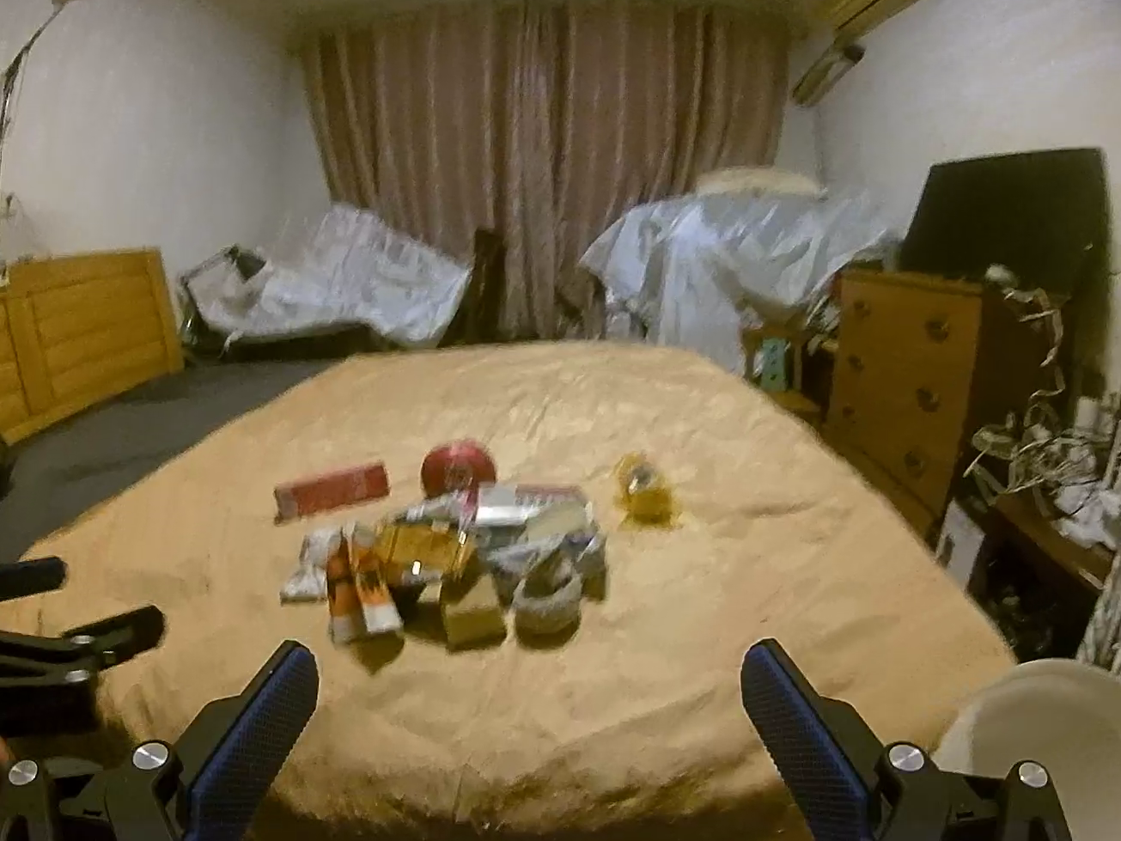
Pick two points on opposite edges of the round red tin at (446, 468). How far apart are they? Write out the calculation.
True span: about 7.7 cm
Endpoints: (421, 474), (493, 460)
Apparent span = sqrt((493 - 421)^2 + (474 - 460)^2) = 73 px
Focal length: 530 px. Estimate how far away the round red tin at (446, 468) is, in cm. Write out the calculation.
Depth = focal length * true span / apparent span = 530 * 7.7 / 73 = 55.9 cm
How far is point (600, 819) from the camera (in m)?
0.254
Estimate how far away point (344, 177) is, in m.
2.382
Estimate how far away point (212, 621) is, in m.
0.377
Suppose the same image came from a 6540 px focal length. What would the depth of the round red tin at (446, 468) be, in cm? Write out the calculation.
Depth = focal length * true span / apparent span = 6540 * 7.7 / 73 = 689.8 cm
